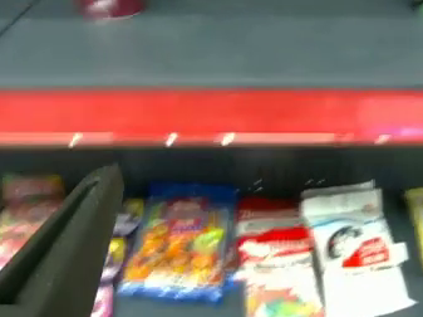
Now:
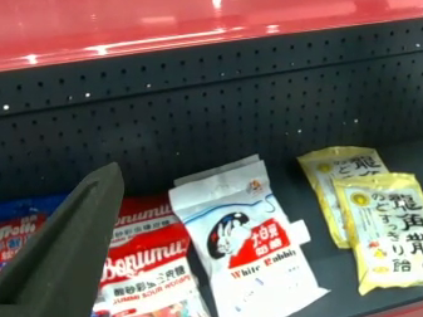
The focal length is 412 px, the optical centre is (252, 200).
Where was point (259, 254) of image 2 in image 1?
[365, 262]
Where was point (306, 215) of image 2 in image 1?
[407, 240]
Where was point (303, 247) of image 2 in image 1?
[400, 264]
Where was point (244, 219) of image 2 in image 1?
[357, 233]
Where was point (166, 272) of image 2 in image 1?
[293, 260]
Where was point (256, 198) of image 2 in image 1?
[369, 218]
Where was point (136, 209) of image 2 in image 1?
[271, 207]
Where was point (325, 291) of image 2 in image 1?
[413, 302]
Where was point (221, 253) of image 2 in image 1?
[336, 255]
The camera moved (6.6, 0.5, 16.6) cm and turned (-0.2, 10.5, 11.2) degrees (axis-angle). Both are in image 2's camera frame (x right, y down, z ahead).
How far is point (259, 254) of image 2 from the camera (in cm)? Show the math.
In image 1: (365, 262)
Lens distortion: small
With the camera's turn undone = (365, 262) rotated by (0.2, -10.5, -11.2) degrees = (297, 243)
Parallax in x = 297 - 259 = 38 px
Pixels from centre = 297 - 252 = 45 px
Depth = (focal length * move right - pixels from centre * move ahead) / parallax = (412 * 6.6 - 45 * 16.6) / 38 = (2719.2 - 747) / 38 = 1972.2 / 38 = 51.9 cm
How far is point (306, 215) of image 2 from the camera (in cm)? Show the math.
In image 1: (407, 240)
Lens distortion: small
With the camera's turn undone = (407, 240) rotated by (0.2, -10.5, -11.2) degrees = (330, 214)
Parallax in x = 330 - 306 = 24 px
Pixels from centre = 330 - 252 = 78 px
Depth = (focal length * move right - pixels from centre * move ahead) / parallax = (412 * 6.6 - 78 * 16.6) / 24 = (2719.2 - 1294.8) / 24 = 1424.4 / 24 = 59.4 cm
